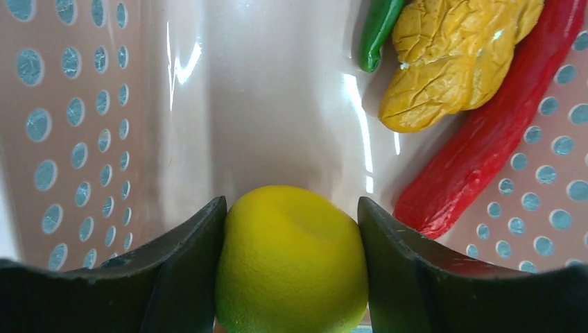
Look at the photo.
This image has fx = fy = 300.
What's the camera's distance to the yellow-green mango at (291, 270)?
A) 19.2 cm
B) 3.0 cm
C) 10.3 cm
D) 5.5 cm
C)
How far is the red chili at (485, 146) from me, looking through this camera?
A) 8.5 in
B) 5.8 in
B)
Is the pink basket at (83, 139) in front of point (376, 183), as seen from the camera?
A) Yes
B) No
A)
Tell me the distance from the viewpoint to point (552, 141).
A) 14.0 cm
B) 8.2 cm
A)
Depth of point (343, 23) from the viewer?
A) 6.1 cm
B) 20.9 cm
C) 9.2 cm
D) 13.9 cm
D)
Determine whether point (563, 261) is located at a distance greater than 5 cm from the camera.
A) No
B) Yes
B)
